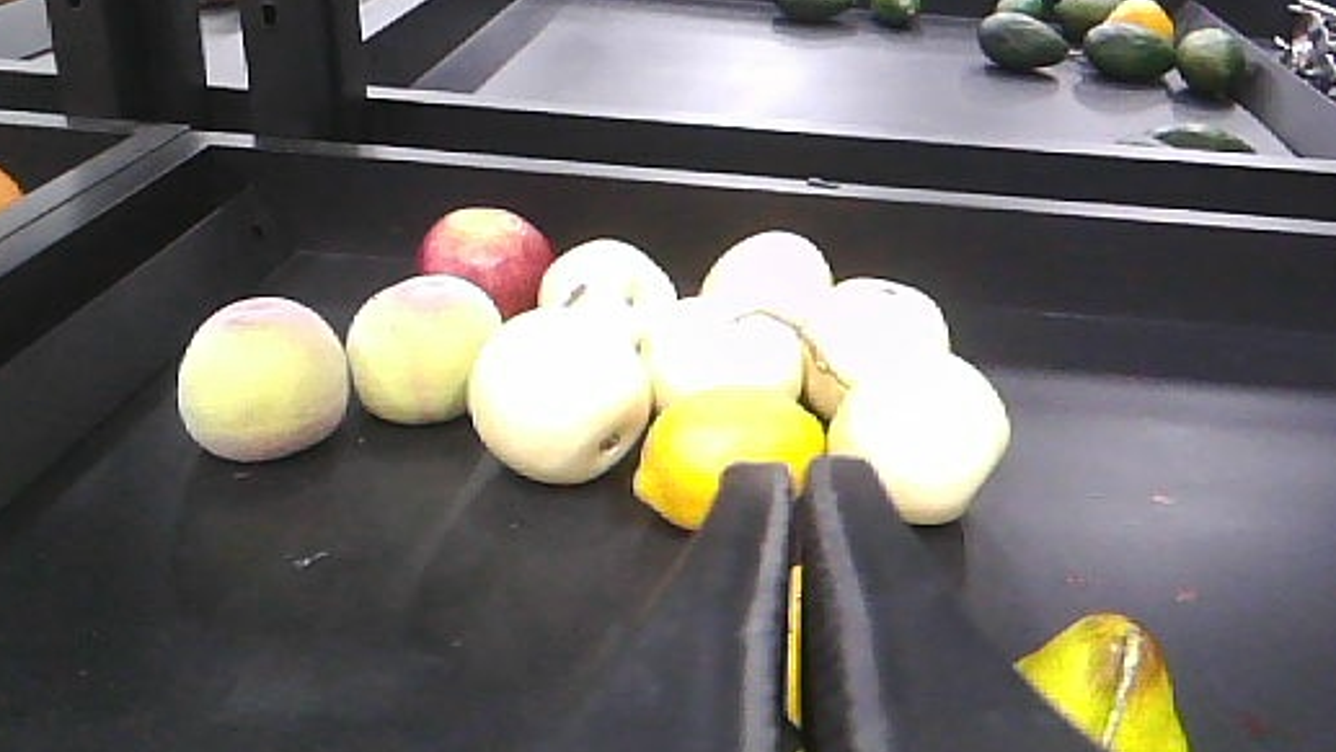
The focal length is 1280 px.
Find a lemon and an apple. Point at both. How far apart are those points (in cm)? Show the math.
Lemon: at (711, 430), depth ≈ 57.3 cm
Apple: at (264, 365), depth ≈ 60.3 cm
Difference across the image ≈ 21.2 cm
Depth difference = 60.3 - 57.3 = 3.0 cm
Distance = √(difference across the image² + depth difference²) = √(21.2² + 3.0²) = 21.4 cm
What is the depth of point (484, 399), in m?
0.596
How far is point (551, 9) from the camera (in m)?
1.482
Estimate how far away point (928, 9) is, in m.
1.587
